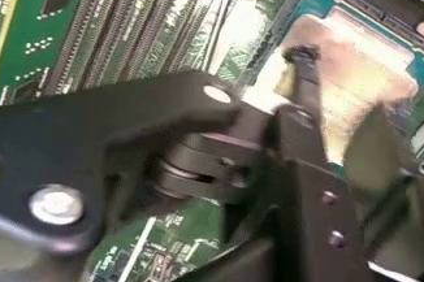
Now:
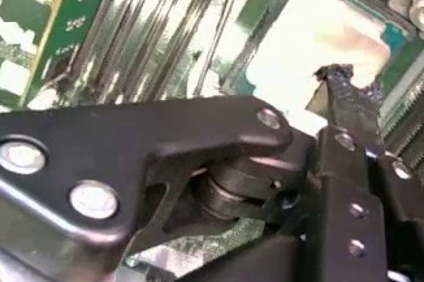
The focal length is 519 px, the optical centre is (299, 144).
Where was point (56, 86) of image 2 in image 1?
hidden
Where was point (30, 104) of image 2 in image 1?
out of view
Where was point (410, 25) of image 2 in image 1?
out of view
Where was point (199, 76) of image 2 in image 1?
hidden
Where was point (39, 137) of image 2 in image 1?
on the gripper
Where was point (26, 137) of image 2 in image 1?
on the gripper
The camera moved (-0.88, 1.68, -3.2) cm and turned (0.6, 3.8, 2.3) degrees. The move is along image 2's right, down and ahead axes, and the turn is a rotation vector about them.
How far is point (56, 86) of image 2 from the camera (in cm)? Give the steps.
In image 1: hidden, so can't triangulate
Estimated depth: about 18.5 cm
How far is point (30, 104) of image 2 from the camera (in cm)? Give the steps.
In image 1: out of view, so can't triangulate
Estimated depth: about 19.7 cm
